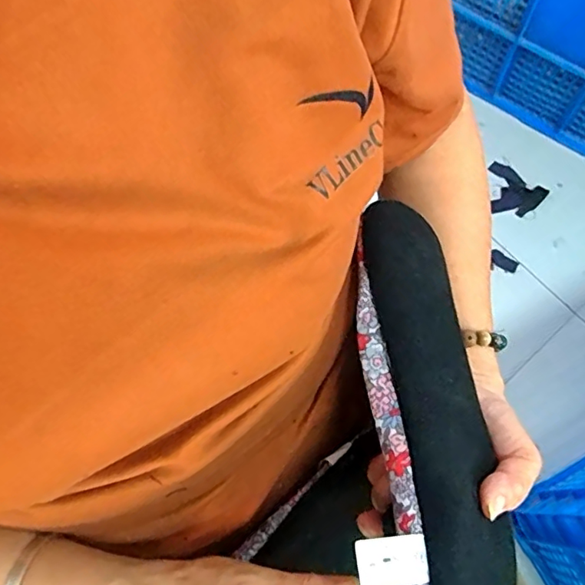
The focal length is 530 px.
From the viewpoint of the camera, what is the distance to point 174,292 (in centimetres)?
21.0

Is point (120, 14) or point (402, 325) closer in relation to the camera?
point (120, 14)

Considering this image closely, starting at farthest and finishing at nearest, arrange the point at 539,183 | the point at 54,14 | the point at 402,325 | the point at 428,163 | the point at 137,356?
the point at 539,183 → the point at 428,163 → the point at 402,325 → the point at 137,356 → the point at 54,14

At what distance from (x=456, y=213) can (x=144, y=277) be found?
225mm

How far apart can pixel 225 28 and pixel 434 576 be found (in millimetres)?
227

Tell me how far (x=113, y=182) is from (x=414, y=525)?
188 mm

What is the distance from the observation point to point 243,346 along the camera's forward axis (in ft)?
0.733

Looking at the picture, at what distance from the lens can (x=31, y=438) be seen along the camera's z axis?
8.02 inches

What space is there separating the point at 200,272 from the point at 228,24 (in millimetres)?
84

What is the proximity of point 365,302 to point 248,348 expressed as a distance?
9.5 centimetres

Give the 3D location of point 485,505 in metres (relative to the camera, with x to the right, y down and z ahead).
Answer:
(0.099, 0.110, 0.259)

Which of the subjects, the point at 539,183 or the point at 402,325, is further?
the point at 539,183

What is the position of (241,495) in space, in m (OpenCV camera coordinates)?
(-0.031, 0.124, 0.318)

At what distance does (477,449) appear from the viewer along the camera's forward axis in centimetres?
28.6

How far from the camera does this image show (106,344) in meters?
0.209

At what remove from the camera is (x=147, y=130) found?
7.46 inches

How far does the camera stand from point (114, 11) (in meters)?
0.169

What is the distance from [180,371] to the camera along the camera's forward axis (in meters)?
0.218

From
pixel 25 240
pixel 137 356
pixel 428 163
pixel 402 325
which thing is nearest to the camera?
pixel 25 240

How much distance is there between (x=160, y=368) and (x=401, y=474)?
12.3 cm

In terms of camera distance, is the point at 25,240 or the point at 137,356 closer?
the point at 25,240

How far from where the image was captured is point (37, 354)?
19.9 cm

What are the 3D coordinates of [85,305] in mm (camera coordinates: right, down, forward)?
(-76, 6, 204)
